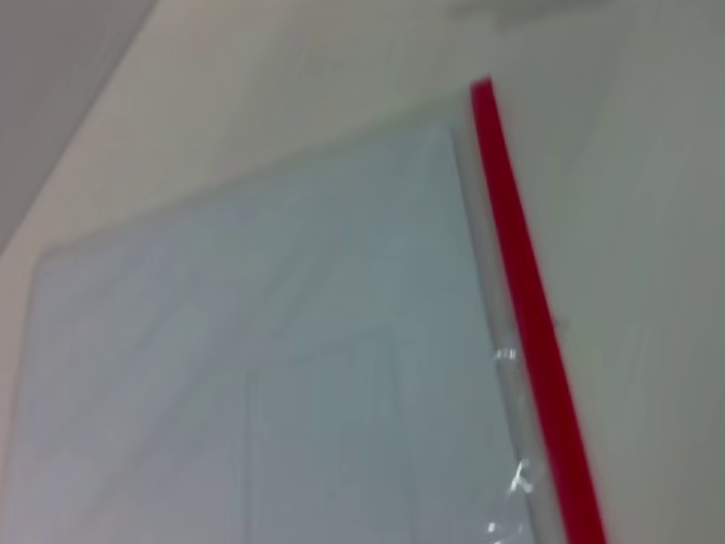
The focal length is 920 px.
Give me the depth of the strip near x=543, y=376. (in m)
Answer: I'd estimate 0.273 m.
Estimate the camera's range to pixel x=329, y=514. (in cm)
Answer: The camera is 28.6 cm from pixel x=329, y=514.
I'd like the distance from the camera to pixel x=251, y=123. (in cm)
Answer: Estimated at 40.1 cm.
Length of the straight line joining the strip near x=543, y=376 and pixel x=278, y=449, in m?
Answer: Around 0.093 m, point to point.
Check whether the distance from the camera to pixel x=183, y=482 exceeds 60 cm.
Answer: No.
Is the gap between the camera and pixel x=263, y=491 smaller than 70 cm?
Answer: Yes.
